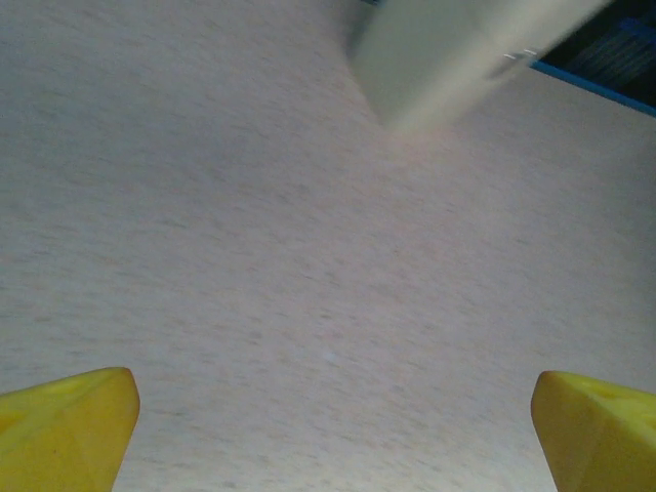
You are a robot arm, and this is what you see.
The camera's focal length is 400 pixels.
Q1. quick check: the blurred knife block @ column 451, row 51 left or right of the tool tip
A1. right

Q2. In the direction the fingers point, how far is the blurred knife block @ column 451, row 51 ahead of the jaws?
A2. 30.0 cm

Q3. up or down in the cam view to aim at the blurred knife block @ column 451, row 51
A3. up

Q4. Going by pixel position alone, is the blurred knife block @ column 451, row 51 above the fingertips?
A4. yes

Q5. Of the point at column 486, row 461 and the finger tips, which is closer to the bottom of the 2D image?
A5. the point at column 486, row 461

